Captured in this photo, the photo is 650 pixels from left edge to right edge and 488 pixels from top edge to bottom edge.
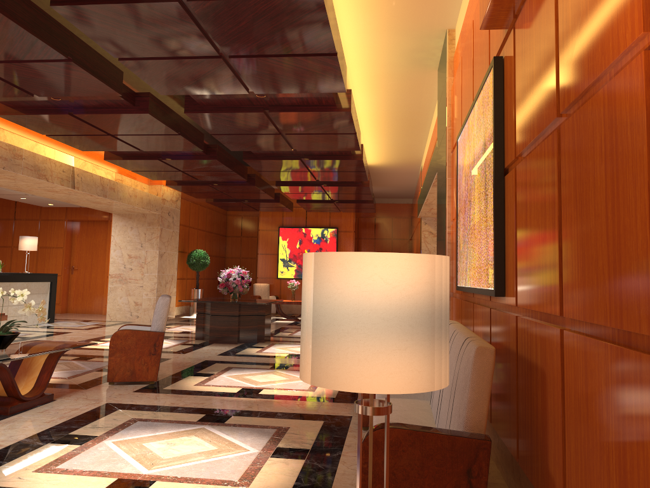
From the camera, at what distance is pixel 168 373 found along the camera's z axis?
6.90 meters

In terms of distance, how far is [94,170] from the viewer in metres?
11.9

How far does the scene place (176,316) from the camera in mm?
16014

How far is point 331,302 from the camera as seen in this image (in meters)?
1.16

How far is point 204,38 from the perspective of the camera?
16.2 feet

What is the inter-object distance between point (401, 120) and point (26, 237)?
8.68 m

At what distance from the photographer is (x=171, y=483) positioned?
129 inches

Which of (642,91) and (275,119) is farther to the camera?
(275,119)

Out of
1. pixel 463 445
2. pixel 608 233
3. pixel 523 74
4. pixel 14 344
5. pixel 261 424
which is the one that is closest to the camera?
pixel 608 233

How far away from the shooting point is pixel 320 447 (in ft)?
13.3

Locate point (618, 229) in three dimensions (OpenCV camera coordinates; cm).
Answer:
(86, 2, 165)

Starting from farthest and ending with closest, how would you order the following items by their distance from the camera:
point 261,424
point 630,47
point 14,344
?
point 14,344, point 261,424, point 630,47

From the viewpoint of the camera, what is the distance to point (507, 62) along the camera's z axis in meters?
3.31

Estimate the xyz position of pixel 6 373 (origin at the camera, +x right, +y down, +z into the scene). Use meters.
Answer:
(-2.68, 1.28, 4.73)

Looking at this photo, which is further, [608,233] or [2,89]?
[2,89]

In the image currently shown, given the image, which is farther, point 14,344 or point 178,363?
point 178,363

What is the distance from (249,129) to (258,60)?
2653 millimetres

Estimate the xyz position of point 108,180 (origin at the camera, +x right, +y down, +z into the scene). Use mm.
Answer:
(-4543, -868, 11822)

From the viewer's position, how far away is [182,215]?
1686 cm

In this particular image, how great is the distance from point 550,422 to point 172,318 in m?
14.0

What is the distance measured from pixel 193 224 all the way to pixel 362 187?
7056 mm

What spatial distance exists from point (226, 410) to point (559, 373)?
3.58m

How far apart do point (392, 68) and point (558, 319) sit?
6201mm
